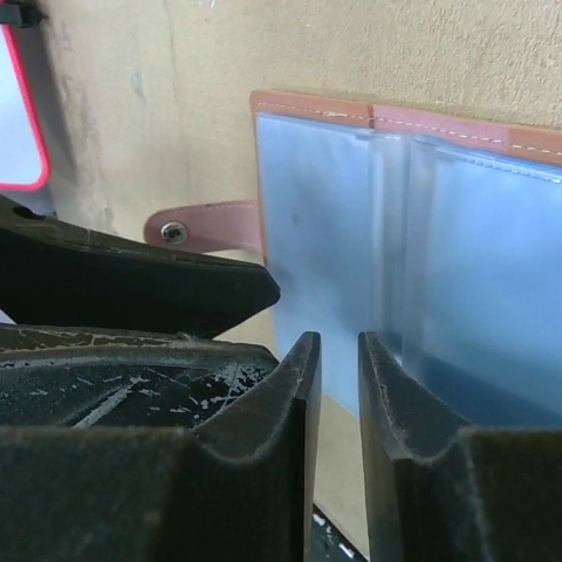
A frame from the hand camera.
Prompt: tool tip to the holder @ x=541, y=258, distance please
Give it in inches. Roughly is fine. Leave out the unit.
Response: 3

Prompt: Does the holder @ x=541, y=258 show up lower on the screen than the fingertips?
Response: no

